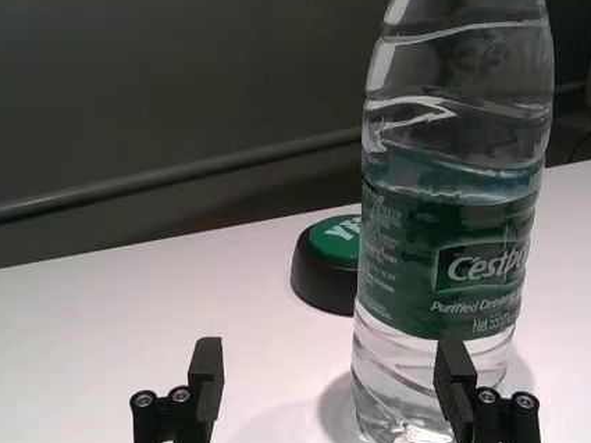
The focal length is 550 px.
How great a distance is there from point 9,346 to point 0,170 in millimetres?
524

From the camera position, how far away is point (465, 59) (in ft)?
0.537

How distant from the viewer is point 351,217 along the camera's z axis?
37.6 cm

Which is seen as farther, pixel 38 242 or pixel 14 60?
pixel 38 242

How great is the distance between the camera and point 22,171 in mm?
767

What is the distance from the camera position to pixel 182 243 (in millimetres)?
425

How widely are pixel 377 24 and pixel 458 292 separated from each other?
85.8 cm

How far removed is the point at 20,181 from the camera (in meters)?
0.772

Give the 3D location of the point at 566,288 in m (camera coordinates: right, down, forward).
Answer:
(0.176, 0.043, 0.352)

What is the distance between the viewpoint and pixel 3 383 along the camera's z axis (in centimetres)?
28.2

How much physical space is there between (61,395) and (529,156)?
0.242 meters

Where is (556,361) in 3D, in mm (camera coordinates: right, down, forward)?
(139, 74, 287)

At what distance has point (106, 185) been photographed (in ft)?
2.131

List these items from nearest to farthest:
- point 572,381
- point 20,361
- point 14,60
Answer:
1. point 572,381
2. point 20,361
3. point 14,60

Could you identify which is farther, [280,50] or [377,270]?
[280,50]

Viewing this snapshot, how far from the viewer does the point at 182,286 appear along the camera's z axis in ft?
1.207

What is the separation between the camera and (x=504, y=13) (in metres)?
0.162

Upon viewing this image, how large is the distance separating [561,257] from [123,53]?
638 millimetres

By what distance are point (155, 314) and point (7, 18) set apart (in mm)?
549

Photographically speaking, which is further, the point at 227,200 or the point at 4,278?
the point at 227,200

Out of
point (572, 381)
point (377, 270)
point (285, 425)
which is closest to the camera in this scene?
point (377, 270)

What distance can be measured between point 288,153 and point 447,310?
583mm

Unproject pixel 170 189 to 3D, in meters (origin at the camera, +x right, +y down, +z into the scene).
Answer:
(-0.202, -0.052, 0.882)
